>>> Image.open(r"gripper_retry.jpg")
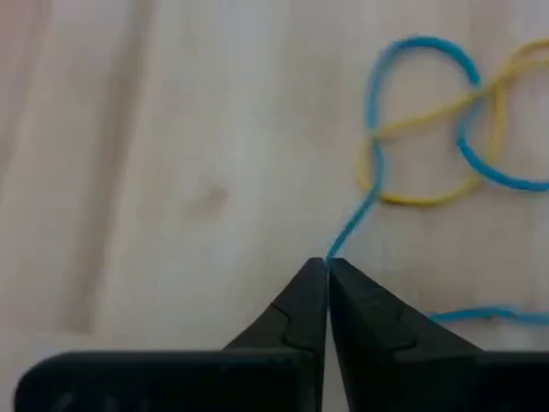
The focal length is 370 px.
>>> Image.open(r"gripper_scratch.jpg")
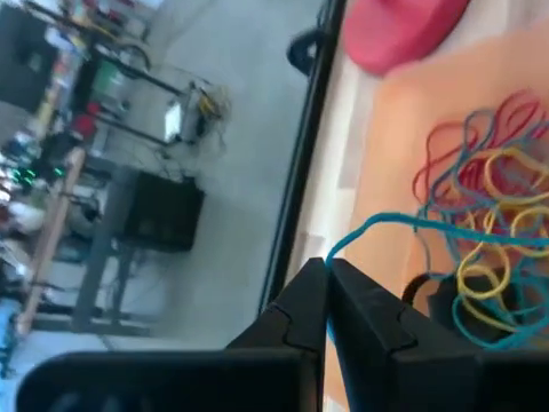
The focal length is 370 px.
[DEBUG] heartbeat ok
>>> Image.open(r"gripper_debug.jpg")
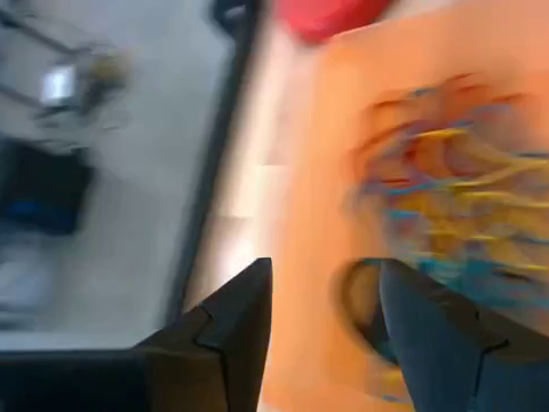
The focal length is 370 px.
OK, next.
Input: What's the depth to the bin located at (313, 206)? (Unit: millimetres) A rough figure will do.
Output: 320 mm
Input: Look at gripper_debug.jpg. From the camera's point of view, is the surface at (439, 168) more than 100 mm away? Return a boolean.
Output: true
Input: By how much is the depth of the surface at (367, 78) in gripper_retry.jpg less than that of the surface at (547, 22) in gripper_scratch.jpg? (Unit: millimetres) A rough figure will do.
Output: 131 mm
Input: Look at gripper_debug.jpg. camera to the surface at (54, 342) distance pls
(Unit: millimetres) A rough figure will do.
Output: 2339 mm
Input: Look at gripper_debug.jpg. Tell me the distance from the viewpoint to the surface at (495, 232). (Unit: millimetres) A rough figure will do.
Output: 216 mm
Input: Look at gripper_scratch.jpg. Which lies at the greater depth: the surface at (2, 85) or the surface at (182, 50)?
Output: the surface at (182, 50)
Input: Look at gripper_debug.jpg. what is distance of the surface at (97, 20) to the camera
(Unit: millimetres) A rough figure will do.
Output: 3324 mm
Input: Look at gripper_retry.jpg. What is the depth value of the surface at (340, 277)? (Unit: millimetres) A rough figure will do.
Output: 90 mm
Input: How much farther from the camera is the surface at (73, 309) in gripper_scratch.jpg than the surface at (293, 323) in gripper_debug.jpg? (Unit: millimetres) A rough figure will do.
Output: 2428 mm
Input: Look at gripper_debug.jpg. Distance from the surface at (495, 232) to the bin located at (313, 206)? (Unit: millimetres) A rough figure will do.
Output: 145 mm
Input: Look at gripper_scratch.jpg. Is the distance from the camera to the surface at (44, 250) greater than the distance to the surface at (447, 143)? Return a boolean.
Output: true
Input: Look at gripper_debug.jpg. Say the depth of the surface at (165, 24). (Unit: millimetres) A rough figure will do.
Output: 2600 mm
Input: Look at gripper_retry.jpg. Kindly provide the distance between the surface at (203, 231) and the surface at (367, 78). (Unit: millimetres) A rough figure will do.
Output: 77 mm
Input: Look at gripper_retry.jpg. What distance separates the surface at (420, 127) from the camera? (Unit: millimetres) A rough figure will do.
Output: 122 mm
